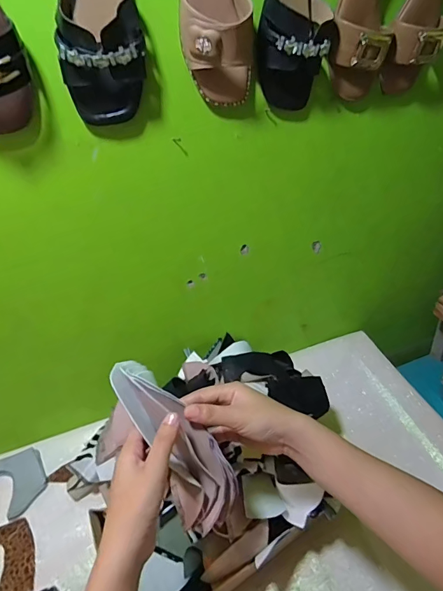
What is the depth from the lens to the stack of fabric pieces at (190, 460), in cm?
37.8
